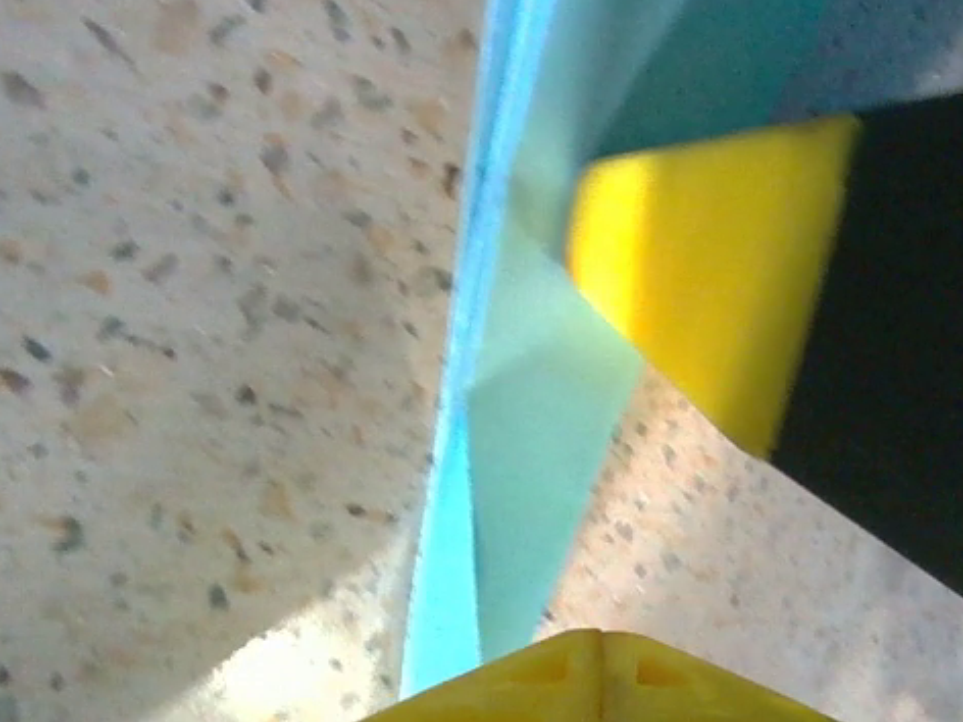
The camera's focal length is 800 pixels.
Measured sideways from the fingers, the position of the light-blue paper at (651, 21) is 0.006 m to the right.
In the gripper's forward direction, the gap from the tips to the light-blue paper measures 0.047 m.
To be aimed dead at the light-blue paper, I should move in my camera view up.
